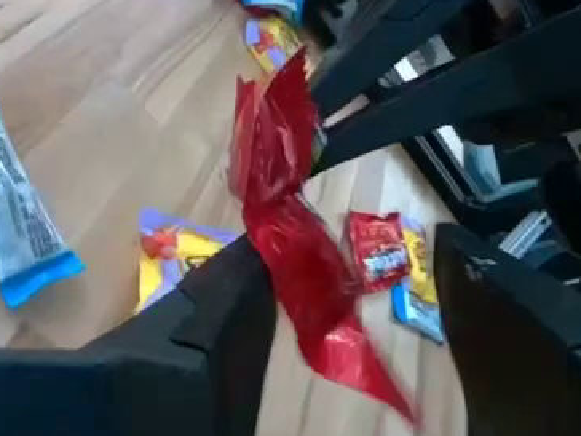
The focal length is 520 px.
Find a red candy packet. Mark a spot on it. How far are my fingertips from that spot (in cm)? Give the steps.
Where the fingertips would meet: pixel (362, 249), depth ≈ 11.0 cm
Red candy packet: pixel (372, 232), depth ≈ 45.9 cm
Ahead = object depth - fingertip depth = 45.9 - 11.0 = 34.9 cm
Right of the fingertips ≈ 4.1 cm
Down from the fingertips ≈ 4.6 cm
Total distance = √(ahead² + right² + down²) = √(34.9² + 4.1² + 4.6²) = 35.4 cm
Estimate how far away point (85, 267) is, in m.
0.228
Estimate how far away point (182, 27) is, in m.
0.364
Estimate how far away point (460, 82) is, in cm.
12.4
